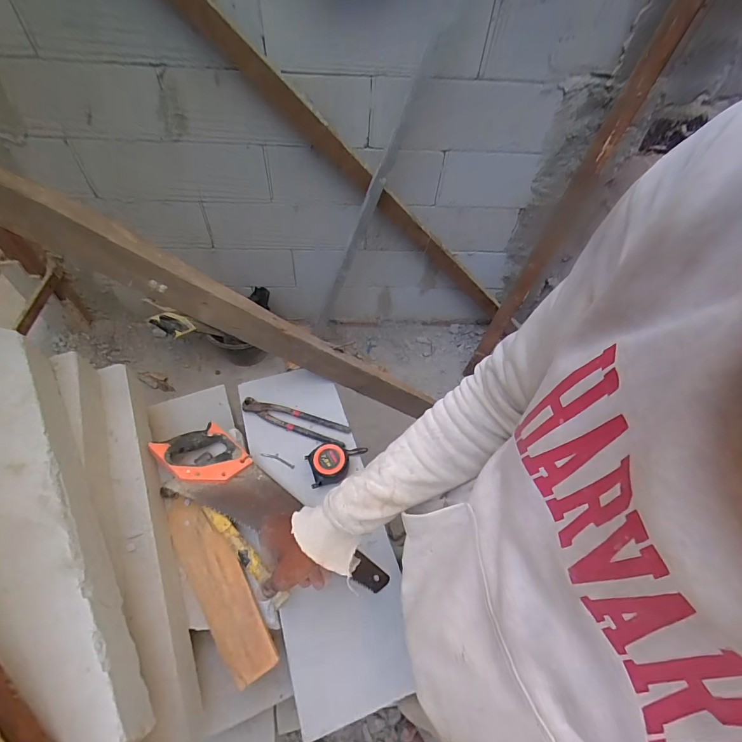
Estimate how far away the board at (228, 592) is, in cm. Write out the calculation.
Opposite edges: (177, 497), (259, 679)
Actual span ≈ 30.3 cm
Span in pixels = sqrt((259 - 177)^2 + (679 - 497)^2) = 200 px
Focal length ≈ 390 px
Distance from the camera = focal length * actual span / span in pixels = 390 * 30.3 / 200 = 59.1 cm
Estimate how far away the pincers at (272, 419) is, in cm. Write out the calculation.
Opposite edges: (242, 409), (342, 442)
Actual span ≈ 21.1 cm
Span in pixels = sqrt((342 - 242)^2 + (442 - 409)^2) = 105 px
Distance from the camera = focal length * actual span / span in pixels = 390 * 21.1 / 105 = 78.4 cm
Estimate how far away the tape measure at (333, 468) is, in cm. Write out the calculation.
Opposite edges: (309, 453), (365, 452)
Actual span ≈ 10.4 cm
Span in pixels = sqrt((365 - 309)^2 + (453 - 452)^2) = 56 px
Distance from the camera = focal length * actual span / span in pixels = 390 * 10.4 / 56 = 72.4 cm
